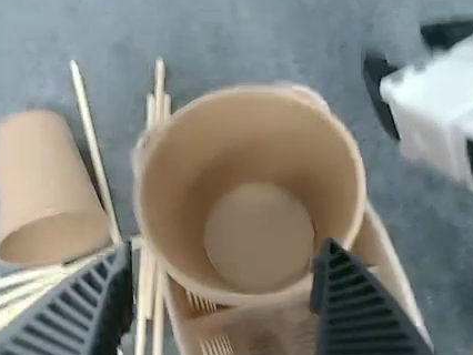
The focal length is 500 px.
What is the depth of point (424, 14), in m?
0.328
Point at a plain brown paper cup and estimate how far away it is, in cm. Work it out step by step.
Pixel: (41, 191)
Edge pixels: (50, 111), (52, 263)
Size in pixels = √((52 - 50)² + (263 - 111)²) = 152 px
Actual size ≈ 10.0 cm
Depth = focal length · actual size / size in pixels = 500 · 10.0 / 152 = 32.9 cm
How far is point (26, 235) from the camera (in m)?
0.321
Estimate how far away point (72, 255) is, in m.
0.318
